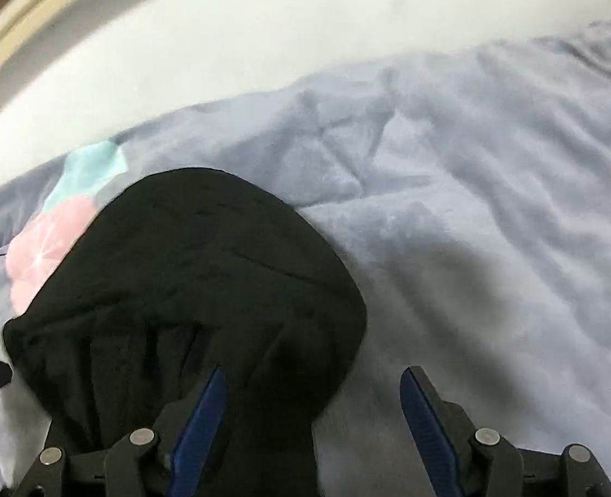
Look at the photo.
does the surface at (332, 239) sit further than 3.8 inches away from the lens
=> yes
i need the depth for the surface at (432, 405)
[inches]
=> 3.2 inches
What's the z-distance of the surface at (495, 113) from the camera in inches?
=> 8.9 inches
